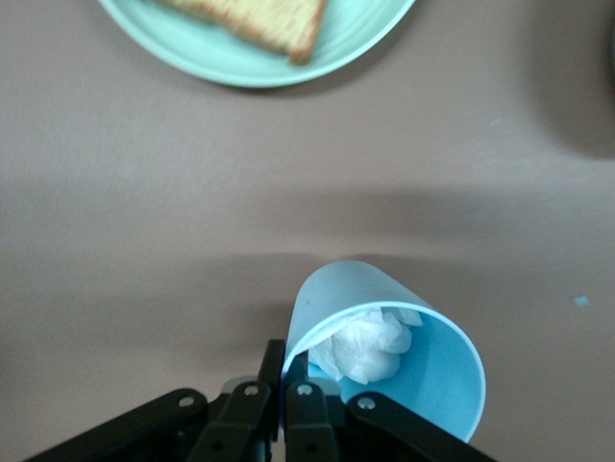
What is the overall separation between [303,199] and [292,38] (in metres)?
0.091

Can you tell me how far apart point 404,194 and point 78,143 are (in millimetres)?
204

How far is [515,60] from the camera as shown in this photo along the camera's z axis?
226 millimetres

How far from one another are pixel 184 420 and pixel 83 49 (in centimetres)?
22.1

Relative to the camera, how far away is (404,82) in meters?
0.226

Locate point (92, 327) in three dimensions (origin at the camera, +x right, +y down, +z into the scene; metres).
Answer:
(-0.143, 0.061, 0.242)

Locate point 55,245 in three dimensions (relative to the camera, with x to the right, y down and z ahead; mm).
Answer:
(-162, 7, 234)

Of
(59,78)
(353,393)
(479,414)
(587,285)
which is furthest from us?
(587,285)

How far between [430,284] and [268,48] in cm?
17.4

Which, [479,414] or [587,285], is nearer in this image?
[479,414]

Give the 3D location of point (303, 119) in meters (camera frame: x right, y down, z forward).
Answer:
(-0.004, -0.070, 0.228)

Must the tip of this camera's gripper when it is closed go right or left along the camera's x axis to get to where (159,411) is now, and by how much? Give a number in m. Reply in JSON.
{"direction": "left", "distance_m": 0.034}

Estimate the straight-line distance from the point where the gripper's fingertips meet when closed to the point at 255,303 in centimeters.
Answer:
8.5

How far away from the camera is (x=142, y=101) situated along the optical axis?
224 millimetres

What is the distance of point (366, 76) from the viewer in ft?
0.739

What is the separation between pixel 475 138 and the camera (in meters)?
0.232

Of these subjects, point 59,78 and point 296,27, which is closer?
point 296,27

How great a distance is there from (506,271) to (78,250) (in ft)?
0.912

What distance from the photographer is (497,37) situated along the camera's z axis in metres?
0.224

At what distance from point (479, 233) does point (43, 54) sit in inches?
11.36

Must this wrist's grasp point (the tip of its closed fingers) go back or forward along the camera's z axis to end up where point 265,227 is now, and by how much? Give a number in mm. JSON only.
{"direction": "forward", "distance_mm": 72}

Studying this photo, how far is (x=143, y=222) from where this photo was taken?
0.234m

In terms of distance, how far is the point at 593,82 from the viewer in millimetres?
229

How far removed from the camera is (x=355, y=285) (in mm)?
170

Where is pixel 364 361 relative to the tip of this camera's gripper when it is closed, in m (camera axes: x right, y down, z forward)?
(0.038, 0.003, 0.028)

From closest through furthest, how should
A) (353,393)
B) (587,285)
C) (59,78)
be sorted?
(353,393) → (59,78) → (587,285)

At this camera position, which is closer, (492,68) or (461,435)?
(461,435)
